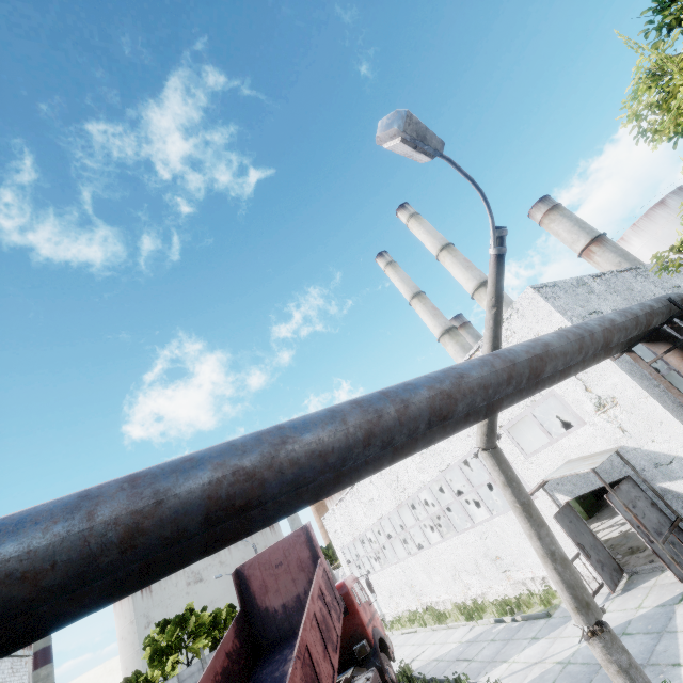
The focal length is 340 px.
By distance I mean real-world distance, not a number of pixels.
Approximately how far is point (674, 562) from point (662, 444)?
2690mm

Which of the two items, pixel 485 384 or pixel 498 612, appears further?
pixel 498 612

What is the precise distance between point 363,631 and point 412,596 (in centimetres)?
1027

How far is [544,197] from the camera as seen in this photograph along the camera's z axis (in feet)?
237

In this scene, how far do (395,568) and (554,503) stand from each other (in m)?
13.2

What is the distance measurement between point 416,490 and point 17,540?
709 inches

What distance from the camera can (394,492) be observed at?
19438 mm

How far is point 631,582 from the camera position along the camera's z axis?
31.7 feet

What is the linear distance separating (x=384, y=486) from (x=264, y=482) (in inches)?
762

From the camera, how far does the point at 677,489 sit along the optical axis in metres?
8.73

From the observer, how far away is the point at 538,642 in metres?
9.57

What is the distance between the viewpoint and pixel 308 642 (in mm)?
7738

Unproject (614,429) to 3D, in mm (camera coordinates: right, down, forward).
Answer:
(7716, 2492, 9664)

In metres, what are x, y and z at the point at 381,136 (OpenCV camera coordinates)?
(0.49, -2.53, 4.20)

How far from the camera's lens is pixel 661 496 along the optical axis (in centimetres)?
896

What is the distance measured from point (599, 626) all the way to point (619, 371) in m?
6.31

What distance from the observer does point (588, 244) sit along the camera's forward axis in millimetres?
66062

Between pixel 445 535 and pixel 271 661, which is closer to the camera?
pixel 271 661

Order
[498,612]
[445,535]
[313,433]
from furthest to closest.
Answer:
[445,535], [498,612], [313,433]

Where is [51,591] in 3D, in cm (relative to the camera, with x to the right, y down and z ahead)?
(-166, 143, 195)

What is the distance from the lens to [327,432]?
2934 millimetres

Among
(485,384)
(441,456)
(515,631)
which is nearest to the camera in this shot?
(485,384)

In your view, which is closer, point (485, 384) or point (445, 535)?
point (485, 384)
